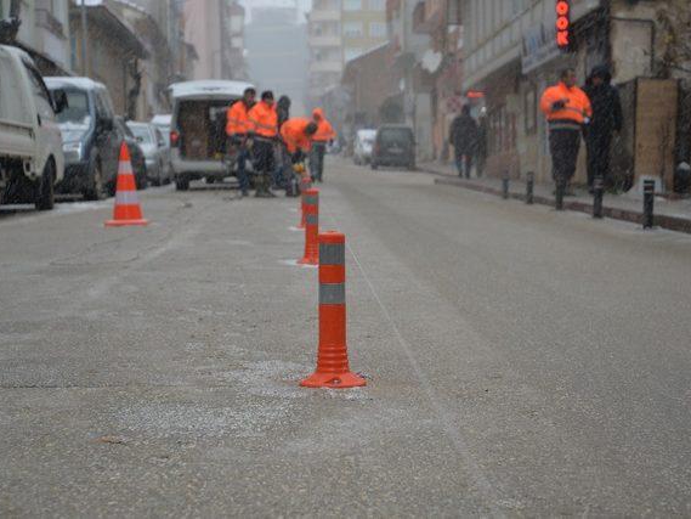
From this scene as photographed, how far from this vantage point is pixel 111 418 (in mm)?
4430

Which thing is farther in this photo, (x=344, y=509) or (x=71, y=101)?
(x=71, y=101)

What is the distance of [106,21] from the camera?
147ft

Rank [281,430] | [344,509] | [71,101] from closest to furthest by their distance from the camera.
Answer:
[344,509], [281,430], [71,101]

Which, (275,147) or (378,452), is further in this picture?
(275,147)

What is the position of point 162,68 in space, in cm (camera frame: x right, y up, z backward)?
(-1155, 1201, -7253)

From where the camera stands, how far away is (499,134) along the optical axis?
36376mm

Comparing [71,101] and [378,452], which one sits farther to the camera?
[71,101]

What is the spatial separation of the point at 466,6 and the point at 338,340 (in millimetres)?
38555

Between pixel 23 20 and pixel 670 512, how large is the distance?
100 ft

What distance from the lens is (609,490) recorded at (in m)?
3.54

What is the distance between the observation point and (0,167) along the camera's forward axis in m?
14.6

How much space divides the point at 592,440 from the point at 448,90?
51.0 meters

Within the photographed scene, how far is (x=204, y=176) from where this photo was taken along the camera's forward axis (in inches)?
926

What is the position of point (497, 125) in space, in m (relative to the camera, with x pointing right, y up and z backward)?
(4.88, 4.29, -36.84)

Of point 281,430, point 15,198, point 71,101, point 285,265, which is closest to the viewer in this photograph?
point 281,430

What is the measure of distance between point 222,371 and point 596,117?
1444cm

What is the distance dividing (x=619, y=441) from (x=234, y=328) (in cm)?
290

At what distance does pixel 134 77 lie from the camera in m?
53.8

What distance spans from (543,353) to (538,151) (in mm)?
24055

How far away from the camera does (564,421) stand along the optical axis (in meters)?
4.40

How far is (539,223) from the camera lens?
50.0ft

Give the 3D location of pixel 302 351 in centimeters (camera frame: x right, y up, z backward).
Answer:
(-22, -47, -582)
